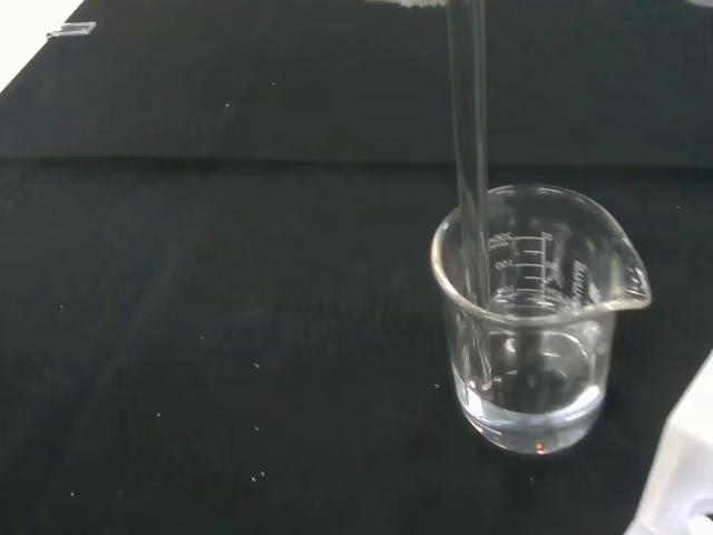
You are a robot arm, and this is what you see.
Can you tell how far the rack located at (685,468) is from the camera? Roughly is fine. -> about 21 centimetres
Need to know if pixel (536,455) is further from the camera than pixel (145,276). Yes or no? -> no
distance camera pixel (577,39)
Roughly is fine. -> about 49 centimetres
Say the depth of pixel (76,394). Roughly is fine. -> about 36 centimetres
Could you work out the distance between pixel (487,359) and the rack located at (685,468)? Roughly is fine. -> about 7 centimetres
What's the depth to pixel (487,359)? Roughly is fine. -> about 25 centimetres
